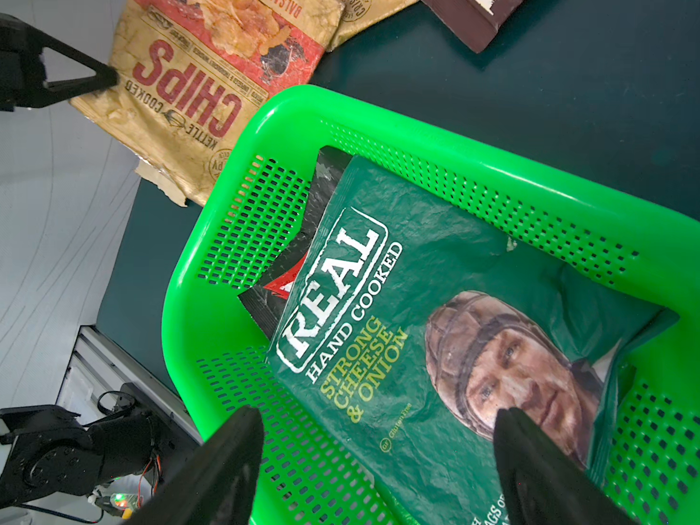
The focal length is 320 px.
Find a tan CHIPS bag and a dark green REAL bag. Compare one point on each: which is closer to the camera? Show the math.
Tan CHIPS bag: pixel (224, 35), depth ≈ 36.7 cm
Dark green REAL bag: pixel (439, 326), depth ≈ 22.0 cm
Depths: 22.0 < 36.7
Closer to the camera: dark green REAL bag
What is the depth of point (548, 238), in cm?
19.2
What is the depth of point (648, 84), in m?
0.235
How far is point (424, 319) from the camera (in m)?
0.227
